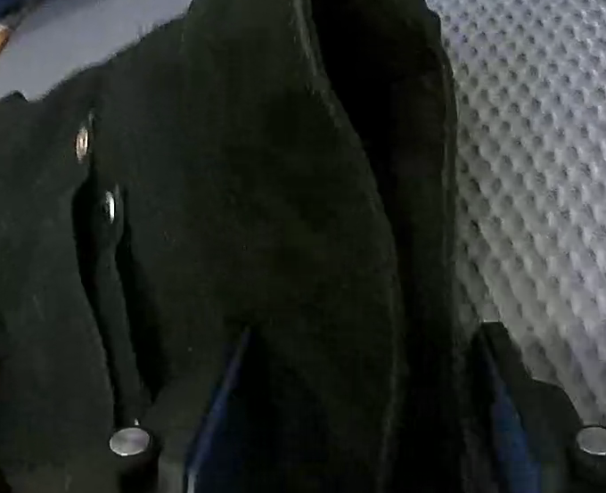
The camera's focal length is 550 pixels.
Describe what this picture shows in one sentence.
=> A close-up from a gripper's camera shows a dark, soft-looking item with small metal studs, lying beside a grey textured surface, with the gripper's two fingers at the bottom.
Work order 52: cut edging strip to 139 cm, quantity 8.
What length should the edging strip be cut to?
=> The edging strip should be cut to 139 cm.
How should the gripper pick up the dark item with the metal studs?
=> Pinch it gently by its free edge and lift slowly so that it doesn't snag or slip.
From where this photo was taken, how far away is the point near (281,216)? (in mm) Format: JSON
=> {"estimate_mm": 110}
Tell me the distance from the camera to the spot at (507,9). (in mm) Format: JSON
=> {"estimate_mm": 144}
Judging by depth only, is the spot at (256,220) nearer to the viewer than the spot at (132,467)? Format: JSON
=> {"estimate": false}
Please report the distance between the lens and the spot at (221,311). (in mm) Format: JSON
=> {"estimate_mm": 119}
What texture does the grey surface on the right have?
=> A repeating pattern of small bumps
